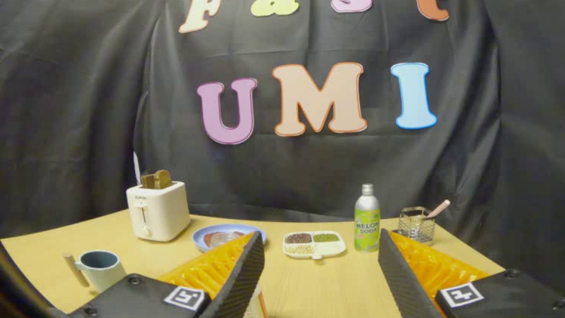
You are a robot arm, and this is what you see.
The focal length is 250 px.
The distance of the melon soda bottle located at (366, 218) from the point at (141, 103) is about 1.318 m.
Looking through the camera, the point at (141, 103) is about 1.218 m away.
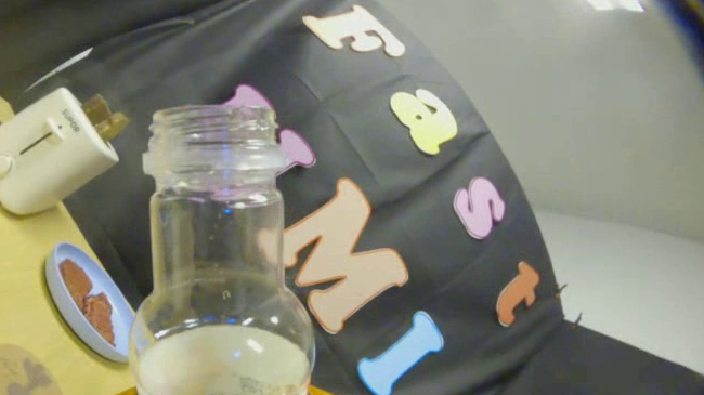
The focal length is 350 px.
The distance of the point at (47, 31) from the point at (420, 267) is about 1.292 m.
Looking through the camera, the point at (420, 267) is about 1.030 m away.
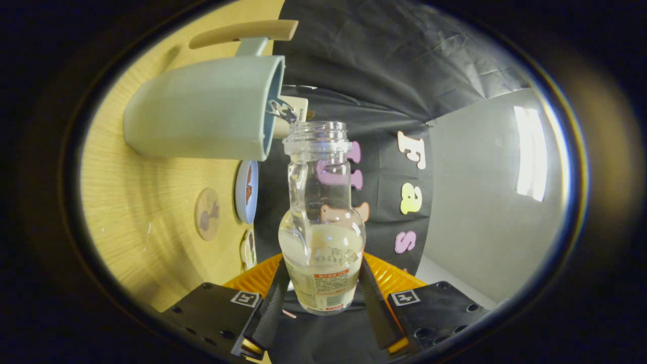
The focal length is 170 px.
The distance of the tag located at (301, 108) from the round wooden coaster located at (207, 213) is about 0.369 m.
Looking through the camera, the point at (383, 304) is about 0.062 m away.
